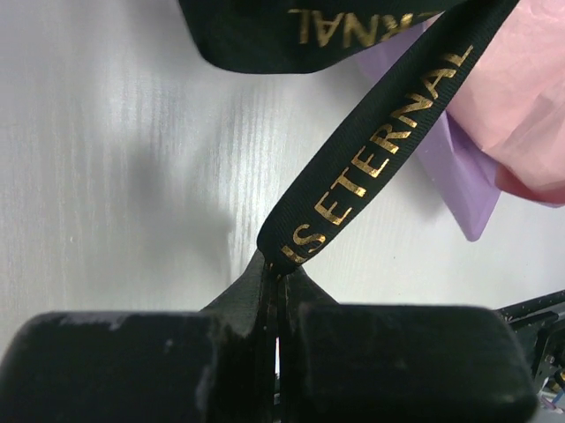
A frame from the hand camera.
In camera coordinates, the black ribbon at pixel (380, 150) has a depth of 9.0 cm.
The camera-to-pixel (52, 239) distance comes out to 13.0 cm.
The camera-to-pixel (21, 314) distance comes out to 13.1 cm.
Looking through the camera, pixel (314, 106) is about 17.2 cm away.
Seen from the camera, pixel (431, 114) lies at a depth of 8.9 cm.
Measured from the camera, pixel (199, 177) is 15.2 cm away.
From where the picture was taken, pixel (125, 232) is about 14.3 cm away.
